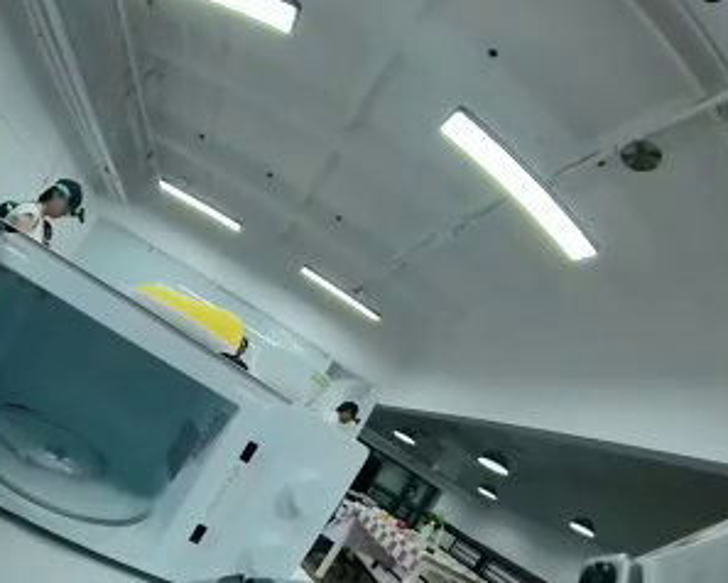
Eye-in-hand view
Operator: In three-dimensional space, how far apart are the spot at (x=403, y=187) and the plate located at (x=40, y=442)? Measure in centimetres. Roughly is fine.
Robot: 383cm.
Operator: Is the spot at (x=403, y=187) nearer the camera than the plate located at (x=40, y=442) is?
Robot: Nope.
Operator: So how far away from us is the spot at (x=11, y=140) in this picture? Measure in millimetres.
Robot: 2589mm.
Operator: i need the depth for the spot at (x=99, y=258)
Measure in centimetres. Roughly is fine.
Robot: 434cm.
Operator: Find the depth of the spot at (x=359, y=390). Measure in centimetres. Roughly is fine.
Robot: 544cm.
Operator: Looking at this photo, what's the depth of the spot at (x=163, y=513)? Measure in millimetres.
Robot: 304mm.
